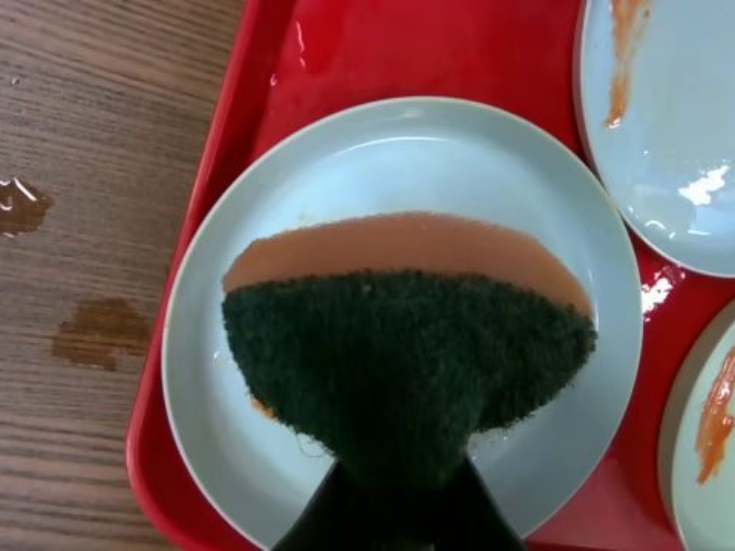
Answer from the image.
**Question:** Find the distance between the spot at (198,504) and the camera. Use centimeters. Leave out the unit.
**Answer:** 19.7

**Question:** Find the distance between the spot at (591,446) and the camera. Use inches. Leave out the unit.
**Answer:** 8.3

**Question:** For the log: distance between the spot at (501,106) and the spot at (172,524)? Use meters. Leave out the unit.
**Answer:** 0.206

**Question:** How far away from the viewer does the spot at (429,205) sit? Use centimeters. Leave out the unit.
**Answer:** 19.3

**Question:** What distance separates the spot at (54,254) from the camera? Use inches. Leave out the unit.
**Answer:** 7.0

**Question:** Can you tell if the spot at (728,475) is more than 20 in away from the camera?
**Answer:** No.

